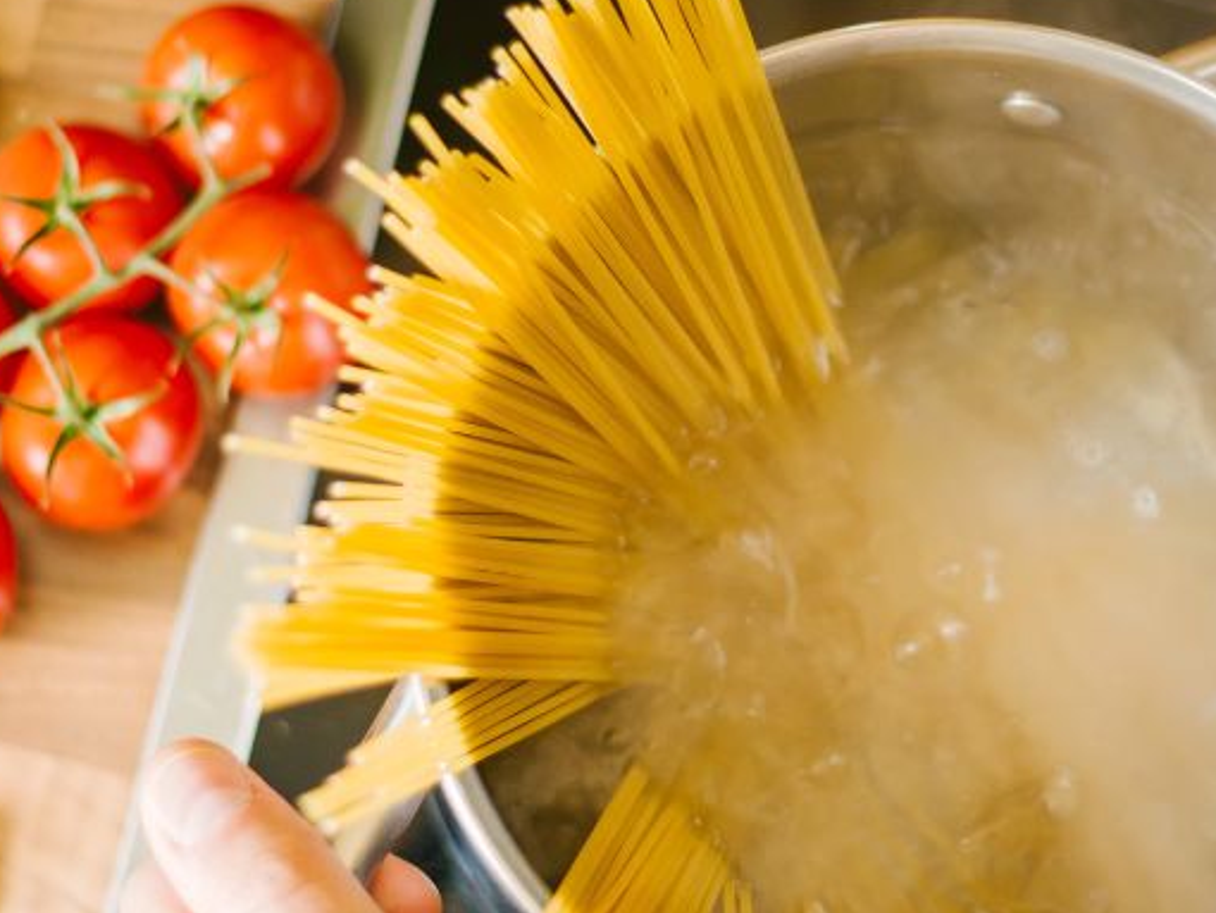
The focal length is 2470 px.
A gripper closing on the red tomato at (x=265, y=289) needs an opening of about 44 mm.
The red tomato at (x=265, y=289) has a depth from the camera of 545 mm.
